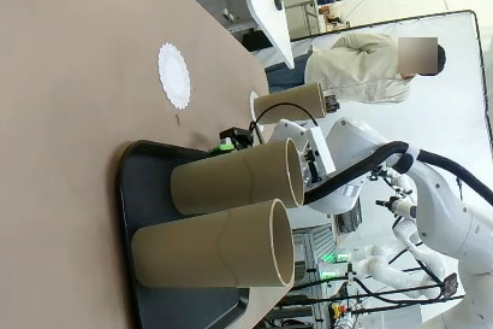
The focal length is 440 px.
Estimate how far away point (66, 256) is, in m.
0.34
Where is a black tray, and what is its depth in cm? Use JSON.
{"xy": [177, 321], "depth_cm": 50.8}
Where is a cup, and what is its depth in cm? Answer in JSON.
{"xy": [241, 246], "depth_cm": 38.3}
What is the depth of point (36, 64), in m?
0.32
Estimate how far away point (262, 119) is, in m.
1.00
